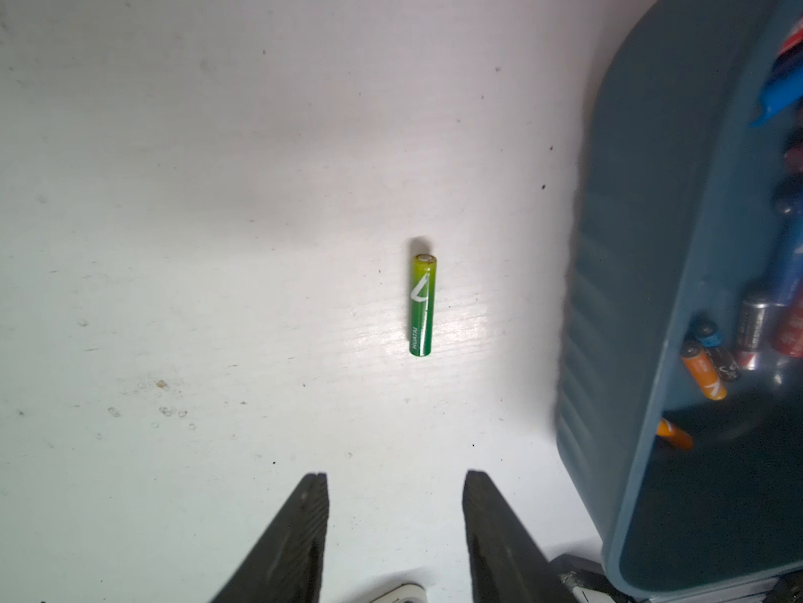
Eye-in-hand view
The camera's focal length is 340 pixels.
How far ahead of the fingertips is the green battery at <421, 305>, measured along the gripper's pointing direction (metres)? Around 0.062 m forward.
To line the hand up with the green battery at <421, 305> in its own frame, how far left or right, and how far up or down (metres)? It's 0.009 m right and 0.022 m up.
